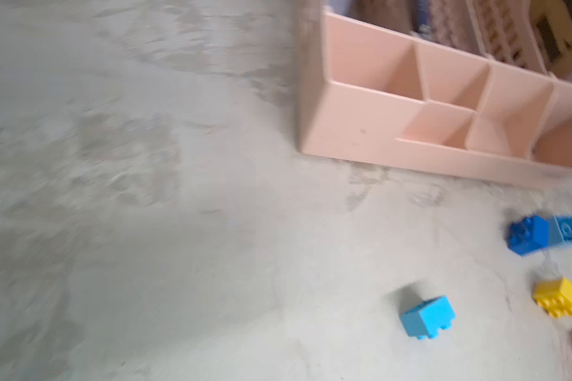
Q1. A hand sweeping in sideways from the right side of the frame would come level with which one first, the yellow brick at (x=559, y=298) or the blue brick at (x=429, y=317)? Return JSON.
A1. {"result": "the yellow brick"}

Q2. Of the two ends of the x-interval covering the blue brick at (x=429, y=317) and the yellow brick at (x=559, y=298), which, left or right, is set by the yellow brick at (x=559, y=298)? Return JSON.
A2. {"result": "right"}

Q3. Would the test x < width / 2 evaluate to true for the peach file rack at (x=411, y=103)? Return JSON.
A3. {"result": "no"}

